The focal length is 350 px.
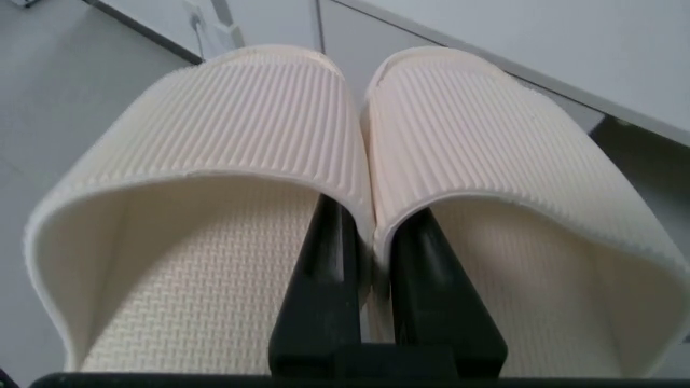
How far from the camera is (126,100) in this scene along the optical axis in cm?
135.1

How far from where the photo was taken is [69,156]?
128.8cm

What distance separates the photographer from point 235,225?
0.549 ft

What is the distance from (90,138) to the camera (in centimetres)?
131.1
